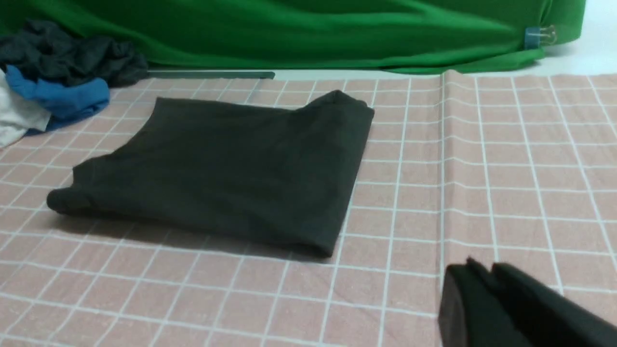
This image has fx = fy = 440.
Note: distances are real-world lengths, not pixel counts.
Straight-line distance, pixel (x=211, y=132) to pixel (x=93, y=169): 151 mm.
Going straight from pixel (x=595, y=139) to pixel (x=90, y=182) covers 588 mm.
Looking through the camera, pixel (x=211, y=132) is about 565 mm away.
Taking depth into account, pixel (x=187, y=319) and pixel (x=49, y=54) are 545 mm apart.
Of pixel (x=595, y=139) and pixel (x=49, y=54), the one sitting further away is pixel (x=49, y=54).
